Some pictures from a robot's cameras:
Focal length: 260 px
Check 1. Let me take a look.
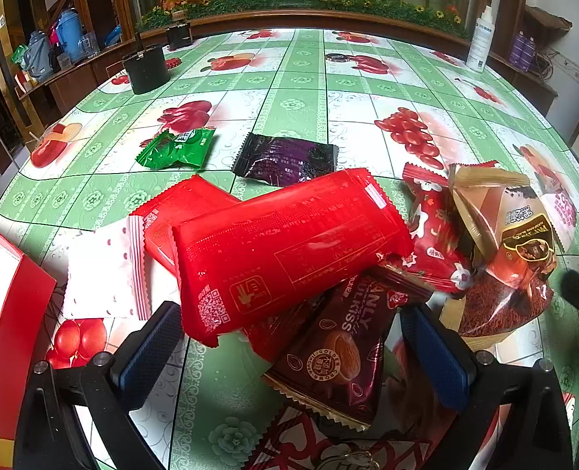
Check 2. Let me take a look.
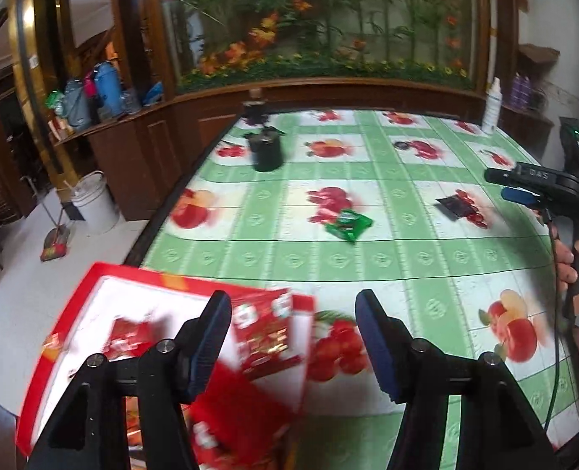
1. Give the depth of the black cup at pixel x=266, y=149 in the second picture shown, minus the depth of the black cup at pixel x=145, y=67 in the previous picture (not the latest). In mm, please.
157 mm
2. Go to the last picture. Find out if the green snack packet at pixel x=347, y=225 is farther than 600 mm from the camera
no
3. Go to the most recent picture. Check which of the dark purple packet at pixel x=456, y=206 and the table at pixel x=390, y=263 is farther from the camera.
the dark purple packet
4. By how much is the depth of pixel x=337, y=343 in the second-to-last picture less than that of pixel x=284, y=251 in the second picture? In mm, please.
204 mm
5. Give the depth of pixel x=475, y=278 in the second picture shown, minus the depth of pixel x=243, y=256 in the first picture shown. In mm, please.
138 mm
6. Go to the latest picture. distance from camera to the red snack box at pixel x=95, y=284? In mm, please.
240 mm
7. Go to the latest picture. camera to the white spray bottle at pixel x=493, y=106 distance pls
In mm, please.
481 mm
